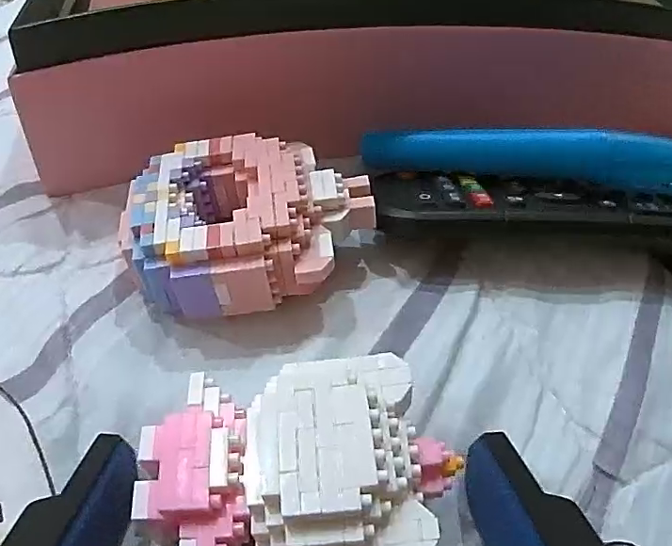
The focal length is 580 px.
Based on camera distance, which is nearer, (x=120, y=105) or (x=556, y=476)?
(x=556, y=476)

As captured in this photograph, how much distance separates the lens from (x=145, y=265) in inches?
5.08

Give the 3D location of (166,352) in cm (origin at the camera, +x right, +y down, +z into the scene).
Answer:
(-4.0, 1.9, 13.2)

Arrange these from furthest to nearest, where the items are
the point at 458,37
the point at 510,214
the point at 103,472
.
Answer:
the point at 458,37 → the point at 510,214 → the point at 103,472

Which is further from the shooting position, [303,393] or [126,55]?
[126,55]

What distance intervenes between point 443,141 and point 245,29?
0.065 metres

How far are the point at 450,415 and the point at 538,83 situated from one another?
12.5cm

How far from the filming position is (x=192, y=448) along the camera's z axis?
10.0 centimetres

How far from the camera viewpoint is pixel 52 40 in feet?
0.455

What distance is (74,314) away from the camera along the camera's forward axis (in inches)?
5.38

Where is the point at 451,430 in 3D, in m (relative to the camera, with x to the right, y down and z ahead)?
(0.025, 0.034, 0.121)

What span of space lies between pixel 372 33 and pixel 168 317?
9.9 cm

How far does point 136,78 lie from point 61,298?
0.216 ft

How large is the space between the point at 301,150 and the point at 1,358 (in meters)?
0.096

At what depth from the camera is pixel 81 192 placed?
17.3cm

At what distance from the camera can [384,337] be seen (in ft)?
0.452

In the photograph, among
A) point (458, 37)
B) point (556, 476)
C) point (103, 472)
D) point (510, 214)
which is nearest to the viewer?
point (103, 472)

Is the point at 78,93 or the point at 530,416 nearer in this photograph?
the point at 530,416

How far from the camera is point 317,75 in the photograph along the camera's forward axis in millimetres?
167

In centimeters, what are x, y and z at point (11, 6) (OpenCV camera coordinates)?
(-20.0, -17.1, 29.6)

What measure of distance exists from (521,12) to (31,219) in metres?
0.167

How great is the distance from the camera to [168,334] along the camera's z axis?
0.444 ft

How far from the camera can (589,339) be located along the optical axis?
14.1 centimetres
